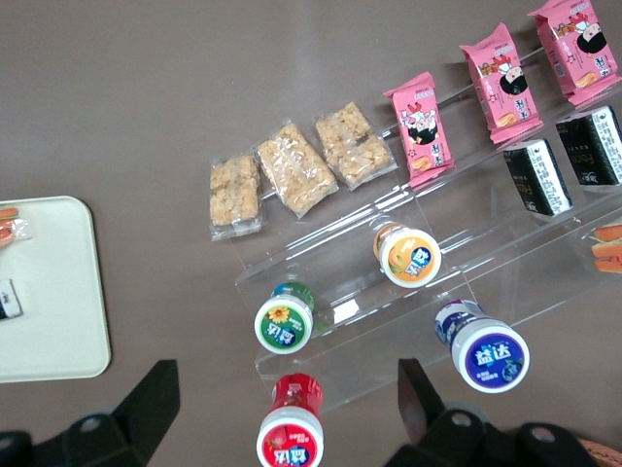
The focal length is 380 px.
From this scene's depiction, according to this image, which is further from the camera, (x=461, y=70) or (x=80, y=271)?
(x=80, y=271)

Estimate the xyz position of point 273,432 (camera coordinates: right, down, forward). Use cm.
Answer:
(-3.4, 16.0, 30.0)

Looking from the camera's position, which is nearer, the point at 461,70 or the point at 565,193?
the point at 565,193

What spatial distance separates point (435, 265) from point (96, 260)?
46.7 centimetres

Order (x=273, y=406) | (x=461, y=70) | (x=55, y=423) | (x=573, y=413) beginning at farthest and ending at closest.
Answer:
(x=55, y=423) → (x=573, y=413) → (x=461, y=70) → (x=273, y=406)

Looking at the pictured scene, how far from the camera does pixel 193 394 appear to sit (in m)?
0.550

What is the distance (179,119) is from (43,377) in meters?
0.438

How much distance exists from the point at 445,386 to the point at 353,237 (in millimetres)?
251

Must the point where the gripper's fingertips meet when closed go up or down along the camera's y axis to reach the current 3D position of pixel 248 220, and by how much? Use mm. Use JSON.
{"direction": "up", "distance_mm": 70}

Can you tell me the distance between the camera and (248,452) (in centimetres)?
55.4

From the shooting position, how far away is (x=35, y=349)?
556 millimetres

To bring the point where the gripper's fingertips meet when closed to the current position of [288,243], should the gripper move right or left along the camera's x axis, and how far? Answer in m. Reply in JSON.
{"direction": "left", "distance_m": 0.028}

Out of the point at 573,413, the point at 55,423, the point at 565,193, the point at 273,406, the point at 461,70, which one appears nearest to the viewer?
the point at 273,406

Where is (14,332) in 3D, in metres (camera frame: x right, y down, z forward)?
(-0.451, 0.147, 0.555)

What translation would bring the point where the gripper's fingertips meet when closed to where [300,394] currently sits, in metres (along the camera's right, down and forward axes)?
(-0.004, 0.094, 0.189)

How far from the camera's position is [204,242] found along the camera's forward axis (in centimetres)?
52.7

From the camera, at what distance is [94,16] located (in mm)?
507

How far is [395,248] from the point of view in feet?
1.133

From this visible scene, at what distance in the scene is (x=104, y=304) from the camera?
21.40 inches

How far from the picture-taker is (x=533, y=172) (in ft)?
1.178

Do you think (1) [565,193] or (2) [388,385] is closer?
(1) [565,193]

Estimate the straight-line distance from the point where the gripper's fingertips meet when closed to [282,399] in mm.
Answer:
206

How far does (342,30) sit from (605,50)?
30.5 centimetres

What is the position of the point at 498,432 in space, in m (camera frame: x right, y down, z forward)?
(0.049, 0.053, 0.100)

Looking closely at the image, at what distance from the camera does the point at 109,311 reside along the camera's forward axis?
54.5cm

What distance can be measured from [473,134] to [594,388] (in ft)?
1.284

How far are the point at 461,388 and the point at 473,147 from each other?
336 mm
